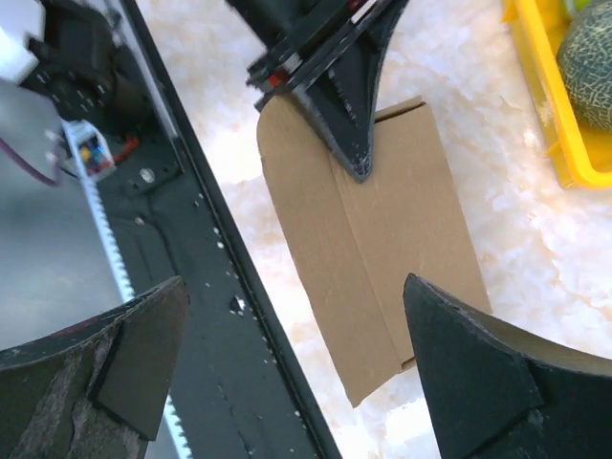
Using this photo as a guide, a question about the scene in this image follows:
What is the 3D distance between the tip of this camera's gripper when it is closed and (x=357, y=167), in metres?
0.127

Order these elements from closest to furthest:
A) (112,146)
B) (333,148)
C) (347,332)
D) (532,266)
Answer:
(333,148) < (347,332) < (532,266) < (112,146)

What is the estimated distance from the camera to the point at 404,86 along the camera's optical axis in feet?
1.310

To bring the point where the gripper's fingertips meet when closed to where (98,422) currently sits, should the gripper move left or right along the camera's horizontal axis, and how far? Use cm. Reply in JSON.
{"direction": "left", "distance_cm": 4.2}

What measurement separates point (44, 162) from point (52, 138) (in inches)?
1.26

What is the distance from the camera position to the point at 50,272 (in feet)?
1.399

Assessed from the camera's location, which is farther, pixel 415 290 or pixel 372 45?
pixel 372 45

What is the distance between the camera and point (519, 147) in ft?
1.209

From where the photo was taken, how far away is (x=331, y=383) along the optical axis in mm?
361

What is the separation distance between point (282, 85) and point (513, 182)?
26.2 cm

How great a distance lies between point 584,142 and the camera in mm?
354

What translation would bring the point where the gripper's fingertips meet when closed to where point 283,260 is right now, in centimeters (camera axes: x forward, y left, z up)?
(24.1, 2.0, -0.9)

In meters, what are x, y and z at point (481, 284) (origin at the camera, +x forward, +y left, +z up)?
(0.293, -0.138, -0.041)

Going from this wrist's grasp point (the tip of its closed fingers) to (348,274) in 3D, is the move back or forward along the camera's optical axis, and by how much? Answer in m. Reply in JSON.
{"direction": "forward", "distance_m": 0.117}

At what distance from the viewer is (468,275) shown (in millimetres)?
289

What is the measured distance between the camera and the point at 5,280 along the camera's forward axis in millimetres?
434

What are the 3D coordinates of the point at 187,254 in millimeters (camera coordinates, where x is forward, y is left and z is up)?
(405, 127, -24)

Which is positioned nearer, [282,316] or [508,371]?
[508,371]

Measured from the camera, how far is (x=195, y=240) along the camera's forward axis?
1.335 ft

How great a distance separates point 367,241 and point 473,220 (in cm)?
15.5

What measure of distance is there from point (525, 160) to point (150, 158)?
399 mm

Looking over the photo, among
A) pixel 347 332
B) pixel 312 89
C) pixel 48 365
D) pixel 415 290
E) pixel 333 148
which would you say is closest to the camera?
pixel 48 365

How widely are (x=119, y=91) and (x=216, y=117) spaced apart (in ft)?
0.339

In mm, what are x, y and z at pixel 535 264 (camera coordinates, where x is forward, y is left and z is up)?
(348, -215, -30)

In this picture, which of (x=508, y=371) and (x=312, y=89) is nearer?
(x=508, y=371)

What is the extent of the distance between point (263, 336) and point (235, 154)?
0.200 m

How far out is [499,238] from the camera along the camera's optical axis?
0.357 m
